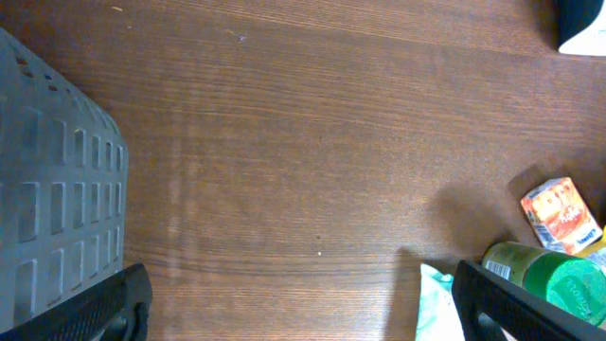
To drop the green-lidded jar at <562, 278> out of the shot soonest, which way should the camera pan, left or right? left
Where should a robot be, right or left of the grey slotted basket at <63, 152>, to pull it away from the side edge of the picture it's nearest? right
